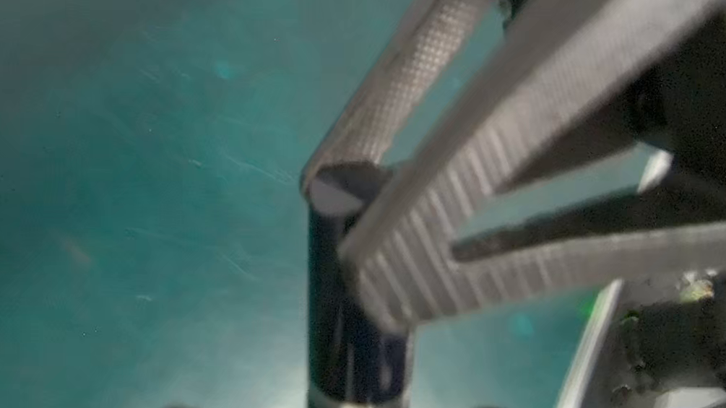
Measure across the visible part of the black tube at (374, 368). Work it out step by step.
Actual size ≈ 1.9 cm
Endpoints: (310, 368), (410, 368)
Apparent size = 410 - 310 = 100 px
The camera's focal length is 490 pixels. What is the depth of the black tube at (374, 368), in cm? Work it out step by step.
Depth = focal length · actual size / apparent size = 490 · 1.9 / 100 = 9.3 cm
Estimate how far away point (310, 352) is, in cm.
9.3
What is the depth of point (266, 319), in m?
0.284
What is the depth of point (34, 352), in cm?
22.7
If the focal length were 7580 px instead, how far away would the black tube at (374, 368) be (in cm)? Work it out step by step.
Depth = focal length · actual size / apparent size = 7580 · 1.9 / 100 = 144.0 cm
